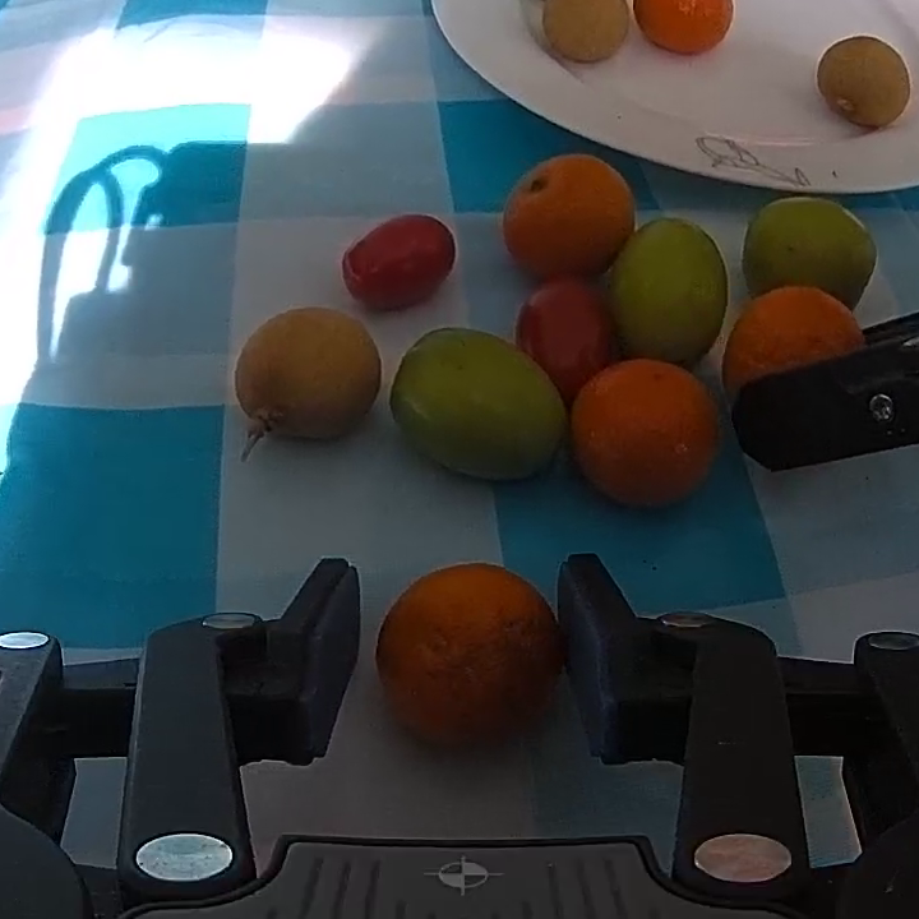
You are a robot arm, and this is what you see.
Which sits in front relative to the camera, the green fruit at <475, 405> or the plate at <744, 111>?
I'd say the green fruit.
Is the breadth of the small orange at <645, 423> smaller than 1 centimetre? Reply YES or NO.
NO
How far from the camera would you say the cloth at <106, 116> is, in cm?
27.5 centimetres or so.
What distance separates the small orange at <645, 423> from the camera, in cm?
Approximately 18.1 centimetres.
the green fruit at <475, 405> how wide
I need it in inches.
It's about 1.4 inches across.
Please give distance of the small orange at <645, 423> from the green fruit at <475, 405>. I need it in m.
Roughly 0.033 metres.
